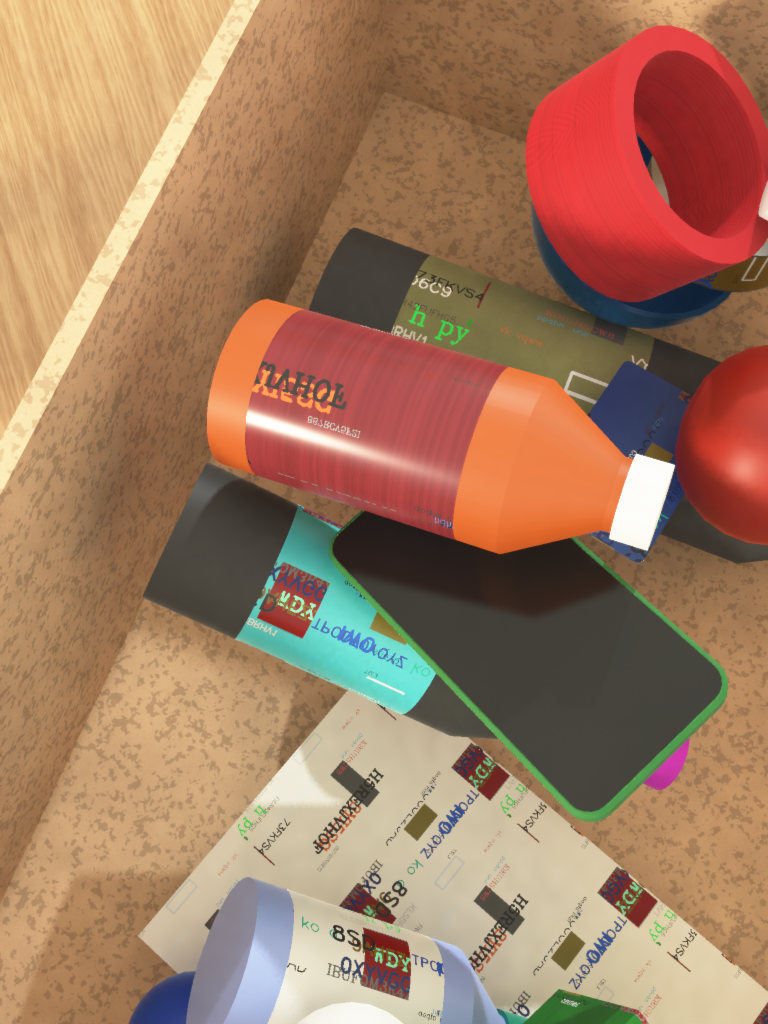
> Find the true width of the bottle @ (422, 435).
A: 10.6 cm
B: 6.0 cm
B
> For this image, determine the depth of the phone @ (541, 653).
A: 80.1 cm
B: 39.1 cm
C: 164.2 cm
B
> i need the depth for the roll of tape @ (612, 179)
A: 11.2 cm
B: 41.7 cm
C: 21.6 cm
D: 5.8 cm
B
